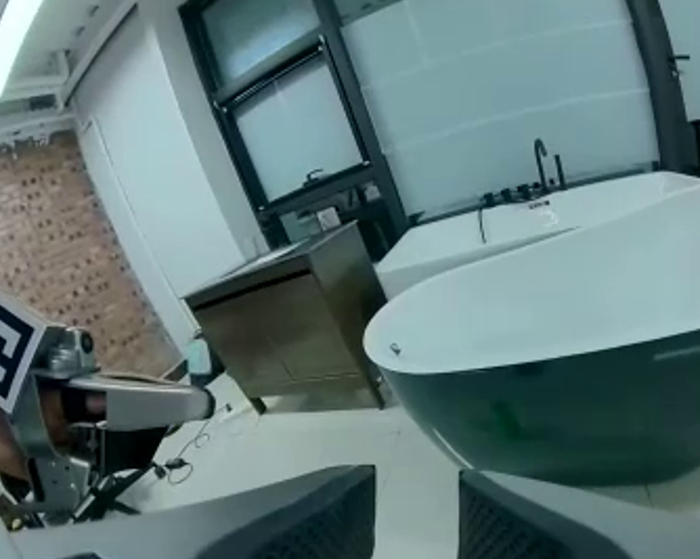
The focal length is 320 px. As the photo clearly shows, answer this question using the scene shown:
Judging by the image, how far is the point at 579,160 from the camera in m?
1.354

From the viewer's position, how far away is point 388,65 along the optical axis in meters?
1.567

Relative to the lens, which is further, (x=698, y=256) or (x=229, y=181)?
(x=229, y=181)

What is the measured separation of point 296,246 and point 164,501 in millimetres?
1338

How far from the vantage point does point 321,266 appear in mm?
1134

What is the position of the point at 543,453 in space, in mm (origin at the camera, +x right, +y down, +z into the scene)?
(404, 371, 527)

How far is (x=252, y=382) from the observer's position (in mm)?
1483

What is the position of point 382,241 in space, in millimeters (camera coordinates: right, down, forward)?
(195, -234, 1952)

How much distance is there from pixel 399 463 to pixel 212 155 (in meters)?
1.995

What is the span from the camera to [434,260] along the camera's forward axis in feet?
3.490

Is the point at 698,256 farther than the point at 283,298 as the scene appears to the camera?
No

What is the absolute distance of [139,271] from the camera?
8.417 feet

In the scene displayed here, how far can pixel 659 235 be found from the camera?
666 millimetres

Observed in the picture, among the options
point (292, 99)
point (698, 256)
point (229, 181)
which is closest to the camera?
point (698, 256)

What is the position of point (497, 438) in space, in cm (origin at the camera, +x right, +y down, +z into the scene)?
(30.2, 33.5, 56.1)

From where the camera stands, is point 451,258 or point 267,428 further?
point 267,428

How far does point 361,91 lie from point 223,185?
3.268ft

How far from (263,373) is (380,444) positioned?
0.644 m

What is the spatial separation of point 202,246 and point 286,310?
1223mm

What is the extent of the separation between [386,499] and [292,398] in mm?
903

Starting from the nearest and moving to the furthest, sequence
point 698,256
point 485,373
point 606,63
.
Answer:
1. point 485,373
2. point 698,256
3. point 606,63

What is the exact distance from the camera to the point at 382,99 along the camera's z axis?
165.1 cm

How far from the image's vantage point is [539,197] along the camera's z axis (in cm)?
140.5
